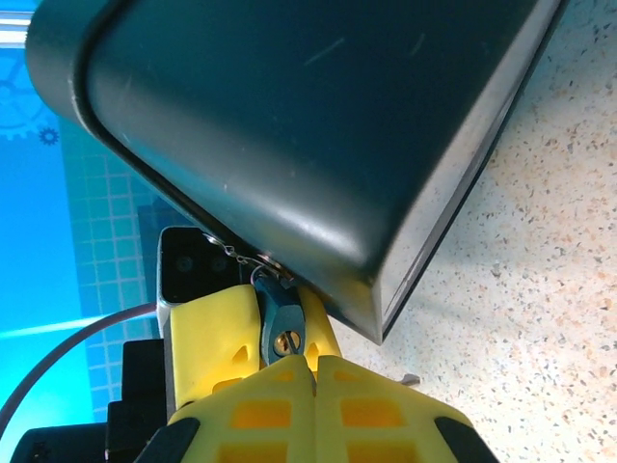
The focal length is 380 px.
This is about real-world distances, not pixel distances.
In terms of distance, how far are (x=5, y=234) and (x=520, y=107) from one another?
75.7 cm

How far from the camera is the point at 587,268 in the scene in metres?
0.163

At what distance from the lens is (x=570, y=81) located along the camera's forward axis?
161mm

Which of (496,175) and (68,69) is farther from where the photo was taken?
(496,175)

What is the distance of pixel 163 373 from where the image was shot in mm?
165

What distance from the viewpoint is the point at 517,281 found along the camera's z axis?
20.4 cm

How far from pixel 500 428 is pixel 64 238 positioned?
0.693 m

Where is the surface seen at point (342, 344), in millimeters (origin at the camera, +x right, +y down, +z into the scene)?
(47, 156, 539)

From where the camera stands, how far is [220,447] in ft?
0.189

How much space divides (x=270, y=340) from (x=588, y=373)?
5.97 inches

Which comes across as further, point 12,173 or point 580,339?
point 12,173

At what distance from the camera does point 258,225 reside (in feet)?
0.207

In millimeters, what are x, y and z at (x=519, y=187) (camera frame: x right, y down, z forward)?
(109, -25, 196)

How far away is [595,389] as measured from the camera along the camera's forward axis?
165 mm

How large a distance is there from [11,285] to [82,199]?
181 mm

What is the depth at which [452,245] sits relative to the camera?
0.849 feet

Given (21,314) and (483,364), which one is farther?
(21,314)
